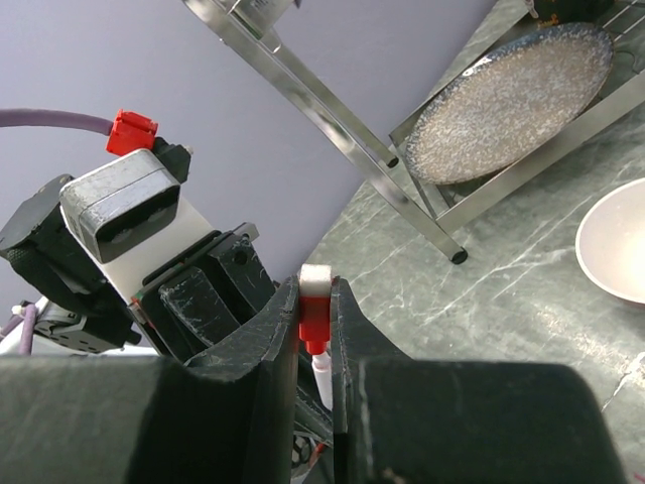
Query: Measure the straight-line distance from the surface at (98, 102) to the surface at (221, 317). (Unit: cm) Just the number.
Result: 52.2
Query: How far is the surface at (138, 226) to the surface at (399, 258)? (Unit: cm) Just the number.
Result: 43.9
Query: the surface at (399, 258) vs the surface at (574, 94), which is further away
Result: surface at (399, 258)
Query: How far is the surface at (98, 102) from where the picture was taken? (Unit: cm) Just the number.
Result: 56.6
